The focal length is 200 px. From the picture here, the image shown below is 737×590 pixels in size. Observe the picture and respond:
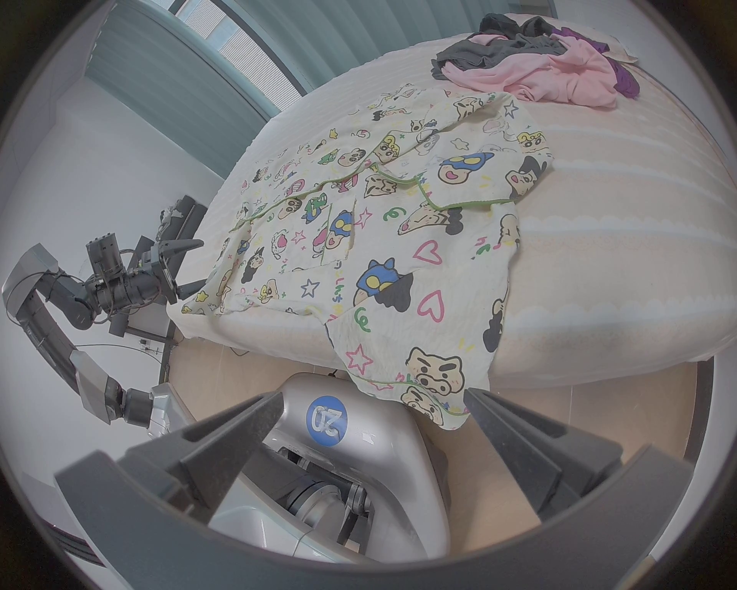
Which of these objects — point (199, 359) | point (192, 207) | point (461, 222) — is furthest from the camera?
point (192, 207)

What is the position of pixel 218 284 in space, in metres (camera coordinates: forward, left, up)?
(0.313, 0.273, 0.018)

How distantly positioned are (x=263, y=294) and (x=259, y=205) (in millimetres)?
250

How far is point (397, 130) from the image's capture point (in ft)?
0.795

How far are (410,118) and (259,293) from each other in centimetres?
35.2

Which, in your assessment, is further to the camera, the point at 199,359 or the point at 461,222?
the point at 199,359

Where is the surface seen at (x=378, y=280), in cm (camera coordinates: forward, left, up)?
(16.7, -1.0, 1.1)

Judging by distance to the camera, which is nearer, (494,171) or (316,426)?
(494,171)

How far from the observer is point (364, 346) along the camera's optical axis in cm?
17.7

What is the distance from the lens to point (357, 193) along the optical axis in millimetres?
225

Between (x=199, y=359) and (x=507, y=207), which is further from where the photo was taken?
(x=199, y=359)

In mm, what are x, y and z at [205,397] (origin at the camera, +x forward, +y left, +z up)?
(970, 1050, -669)

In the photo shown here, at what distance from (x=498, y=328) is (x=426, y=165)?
0.193 meters

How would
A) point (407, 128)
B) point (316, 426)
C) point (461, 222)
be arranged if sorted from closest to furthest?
point (461, 222) < point (407, 128) < point (316, 426)

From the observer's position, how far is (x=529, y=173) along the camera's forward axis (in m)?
0.128

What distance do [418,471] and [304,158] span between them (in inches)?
24.84

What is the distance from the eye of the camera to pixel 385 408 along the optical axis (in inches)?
12.50

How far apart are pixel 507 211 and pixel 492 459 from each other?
1.778 ft

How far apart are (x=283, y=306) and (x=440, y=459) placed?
44.0 centimetres

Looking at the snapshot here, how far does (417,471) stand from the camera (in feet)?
0.829

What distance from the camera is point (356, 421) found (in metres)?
0.312

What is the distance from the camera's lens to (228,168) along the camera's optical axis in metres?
1.801

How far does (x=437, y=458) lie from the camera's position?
0.318 meters
